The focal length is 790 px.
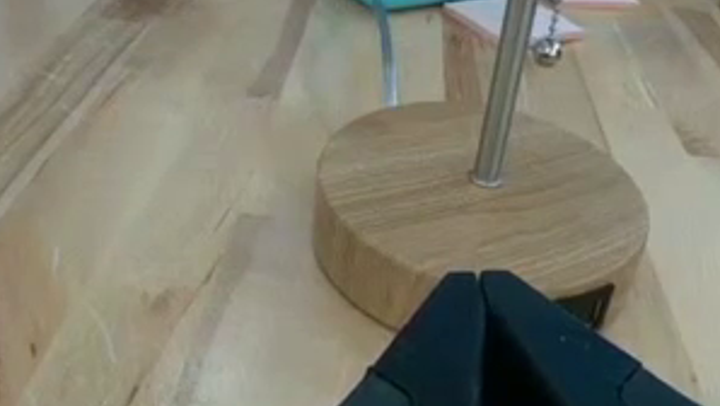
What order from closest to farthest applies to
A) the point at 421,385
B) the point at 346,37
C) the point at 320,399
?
the point at 421,385, the point at 320,399, the point at 346,37

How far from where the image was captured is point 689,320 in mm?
324

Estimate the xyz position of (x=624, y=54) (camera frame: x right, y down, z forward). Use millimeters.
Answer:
(197, -110, 563)

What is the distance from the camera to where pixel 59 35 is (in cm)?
49.6

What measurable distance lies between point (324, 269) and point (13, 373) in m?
0.121

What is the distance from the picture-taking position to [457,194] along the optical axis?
0.323 meters

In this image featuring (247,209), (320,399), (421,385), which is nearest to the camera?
(421,385)

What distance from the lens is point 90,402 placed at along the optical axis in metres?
0.268

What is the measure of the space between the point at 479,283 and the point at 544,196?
0.780 ft

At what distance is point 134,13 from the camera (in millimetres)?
536

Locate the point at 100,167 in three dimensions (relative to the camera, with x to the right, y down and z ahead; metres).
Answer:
(-0.122, -0.017, 0.380)

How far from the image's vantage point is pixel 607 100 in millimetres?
493

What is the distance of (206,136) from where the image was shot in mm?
412

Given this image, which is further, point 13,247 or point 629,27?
point 629,27

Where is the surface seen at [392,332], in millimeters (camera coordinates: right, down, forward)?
(13, 50, 304)

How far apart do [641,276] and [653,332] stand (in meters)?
0.036

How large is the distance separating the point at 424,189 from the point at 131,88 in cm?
20.7

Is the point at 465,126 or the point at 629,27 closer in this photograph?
the point at 465,126

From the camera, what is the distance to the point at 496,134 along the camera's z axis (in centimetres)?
32.1

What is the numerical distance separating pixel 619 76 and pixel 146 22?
322 mm

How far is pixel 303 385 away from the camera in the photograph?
0.922 feet

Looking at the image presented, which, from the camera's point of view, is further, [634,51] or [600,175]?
[634,51]

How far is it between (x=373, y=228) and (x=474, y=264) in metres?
0.042
